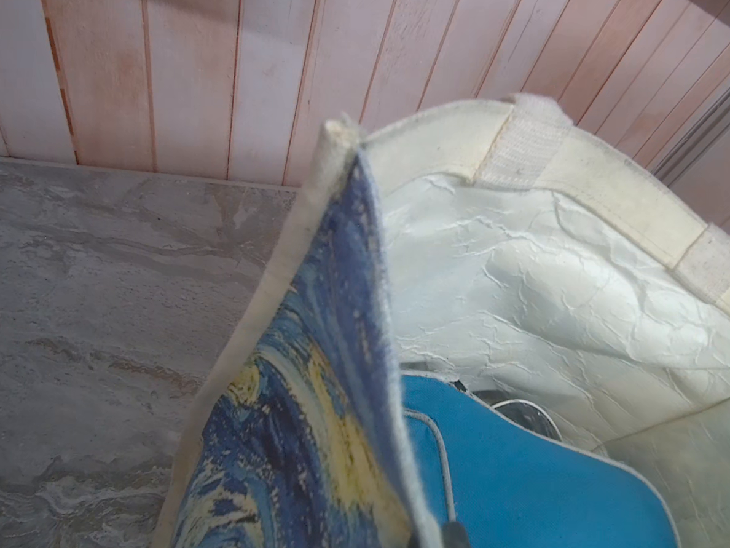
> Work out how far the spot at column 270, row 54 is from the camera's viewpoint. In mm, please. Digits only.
445
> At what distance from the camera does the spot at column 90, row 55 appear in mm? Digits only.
417
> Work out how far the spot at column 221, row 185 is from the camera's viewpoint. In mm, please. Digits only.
493
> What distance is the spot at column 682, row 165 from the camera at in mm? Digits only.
685
